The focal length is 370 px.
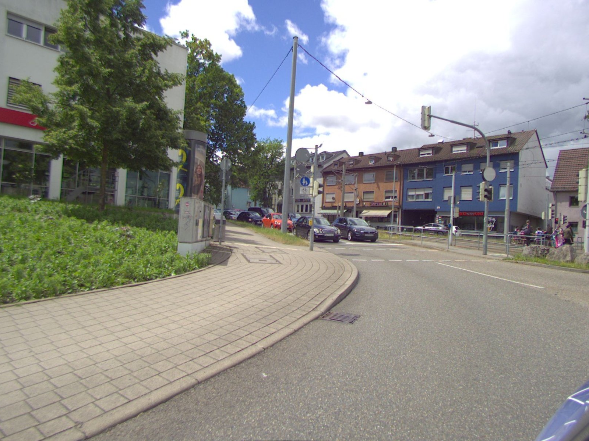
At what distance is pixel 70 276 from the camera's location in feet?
20.3

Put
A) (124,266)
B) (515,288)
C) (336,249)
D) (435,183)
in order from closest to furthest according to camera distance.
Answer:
(124,266) → (515,288) → (336,249) → (435,183)

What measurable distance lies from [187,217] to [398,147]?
179 ft

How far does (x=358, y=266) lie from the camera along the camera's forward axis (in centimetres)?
1078

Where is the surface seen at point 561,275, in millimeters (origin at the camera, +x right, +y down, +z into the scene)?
(7509, 1481, 10483)

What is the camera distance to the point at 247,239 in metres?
15.5

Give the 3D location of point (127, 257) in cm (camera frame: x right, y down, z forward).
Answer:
(-357, 76, 775)

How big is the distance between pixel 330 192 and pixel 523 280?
53.0 m

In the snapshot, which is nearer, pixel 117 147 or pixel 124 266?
pixel 124 266

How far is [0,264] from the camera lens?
618 cm

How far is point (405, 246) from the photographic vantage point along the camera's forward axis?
18994 mm

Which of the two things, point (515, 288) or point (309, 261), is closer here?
point (515, 288)

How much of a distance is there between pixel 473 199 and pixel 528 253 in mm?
33805

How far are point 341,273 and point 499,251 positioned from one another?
38.5 feet

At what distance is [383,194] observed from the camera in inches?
2145

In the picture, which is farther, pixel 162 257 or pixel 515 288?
pixel 515 288

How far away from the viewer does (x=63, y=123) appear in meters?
14.2

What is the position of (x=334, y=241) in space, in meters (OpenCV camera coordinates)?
(2.20, 1.14, 20.00)

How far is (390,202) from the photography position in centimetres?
5351

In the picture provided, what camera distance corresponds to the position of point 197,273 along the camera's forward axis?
7.63m

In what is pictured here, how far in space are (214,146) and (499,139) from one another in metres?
34.1

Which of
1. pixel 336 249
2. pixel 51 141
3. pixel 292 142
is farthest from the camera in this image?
pixel 292 142

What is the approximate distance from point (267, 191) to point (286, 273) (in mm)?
61194
